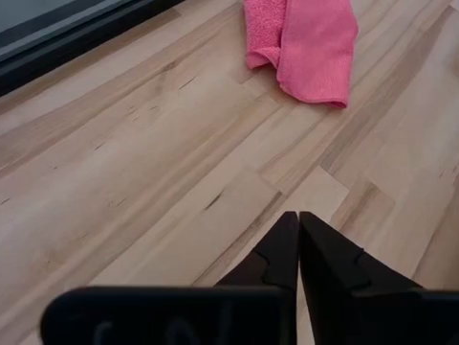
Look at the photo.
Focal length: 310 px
(1) Say whether I should move up or down, in my camera's view, to point at the pink cloth located at column 302, row 32.
Solution: up
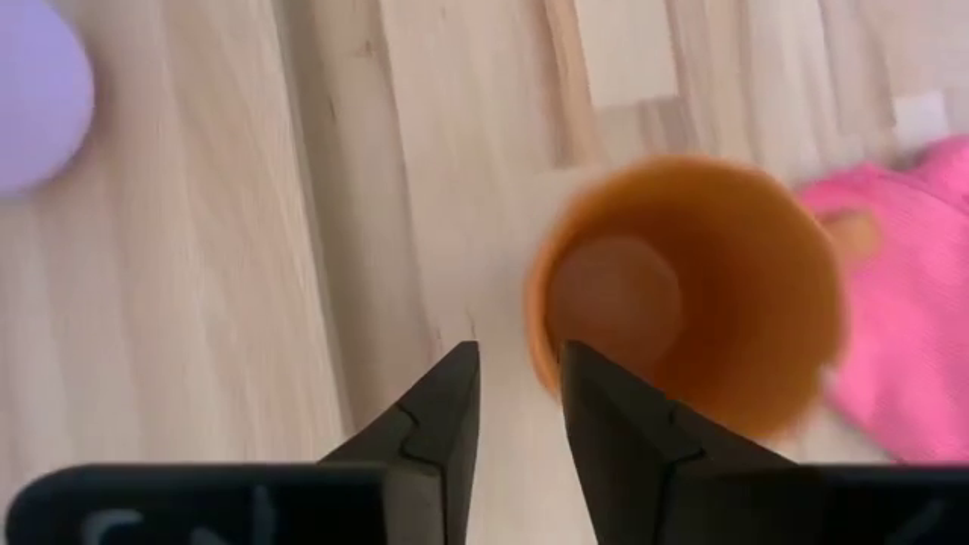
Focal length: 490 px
(2) Say whether I should move up or down, in my camera's view, to point at the pink cloth located at column 900, row 388.
Solution: down
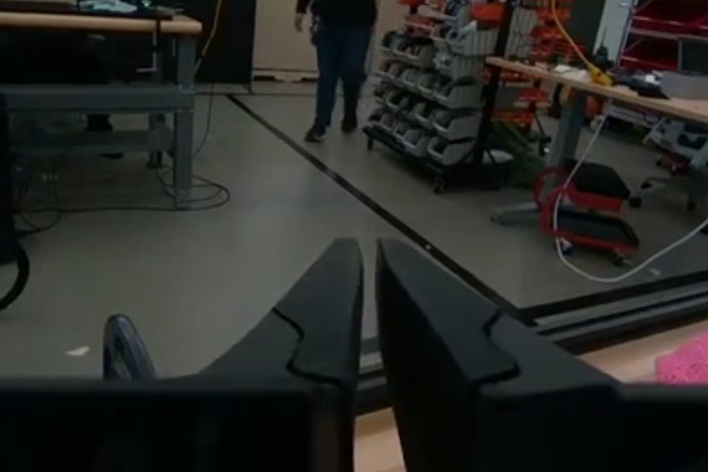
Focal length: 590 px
(3) Say whether I should move up or down, in my camera's view, to point at the pink cloth located at column 703, row 363.
Solution: down
